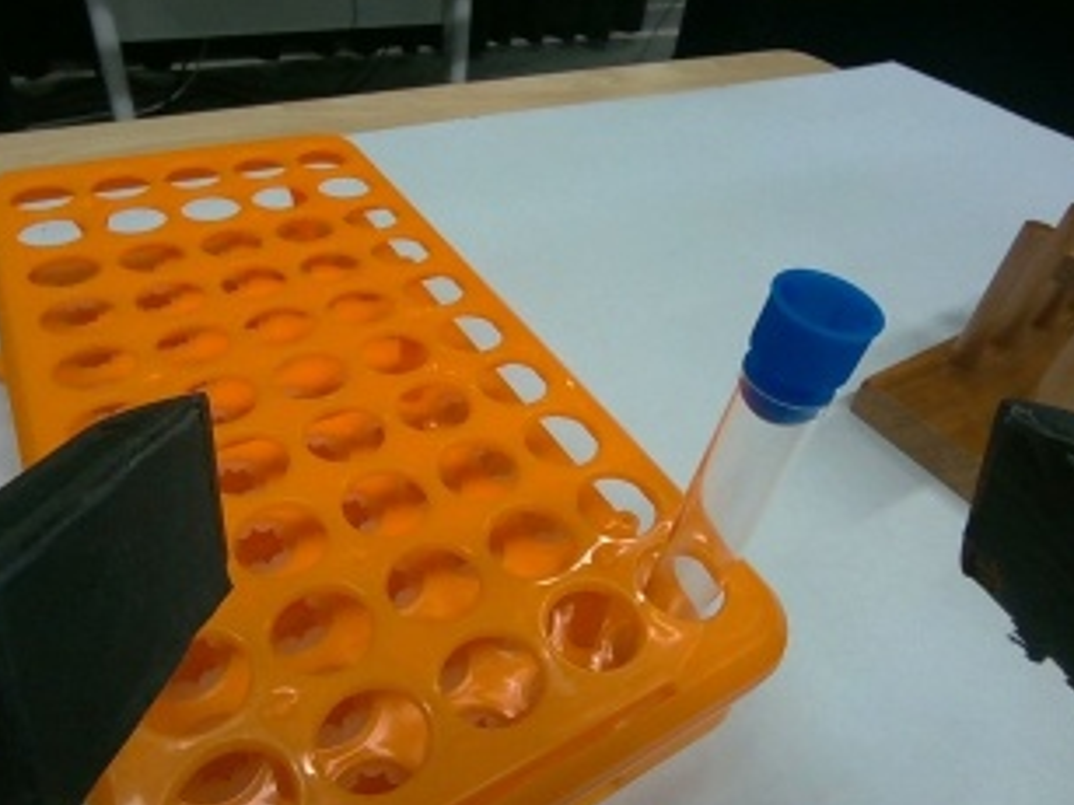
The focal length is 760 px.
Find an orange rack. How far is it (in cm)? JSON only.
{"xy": [442, 666], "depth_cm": 13.7}
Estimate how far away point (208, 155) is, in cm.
26.6
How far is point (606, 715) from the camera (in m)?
0.132
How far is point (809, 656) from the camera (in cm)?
20.1
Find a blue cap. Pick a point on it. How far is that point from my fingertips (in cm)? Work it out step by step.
Where the fingertips would meet: pixel (586, 447), depth ~ 11.4 cm
Blue cap: pixel (823, 320), depth ~ 10.8 cm
Ahead = object depth - fingertip depth = 10.8 - 11.4 = -0.6 cm
Right of the fingertips ~ 3.3 cm
Down from the fingertips ~ -1.8 cm
Distance = sqrt(ahead**2 + right**2 + down**2) = sqrt((-0.6)**2 + 3.3**2 + (-1.8)**2) = 3.8 cm
